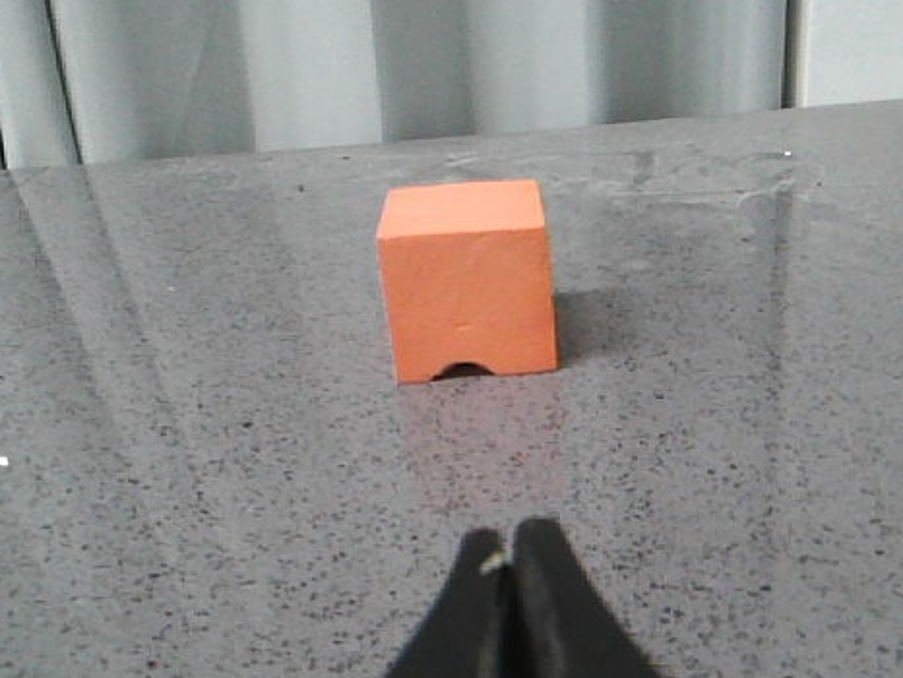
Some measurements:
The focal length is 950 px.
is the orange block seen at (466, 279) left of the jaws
Yep
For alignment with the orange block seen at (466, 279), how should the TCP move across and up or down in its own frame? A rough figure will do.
Shift 0.02 m to the left and 0.03 m down.
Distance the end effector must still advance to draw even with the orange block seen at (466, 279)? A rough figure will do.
0.24 m in the pointing direction.
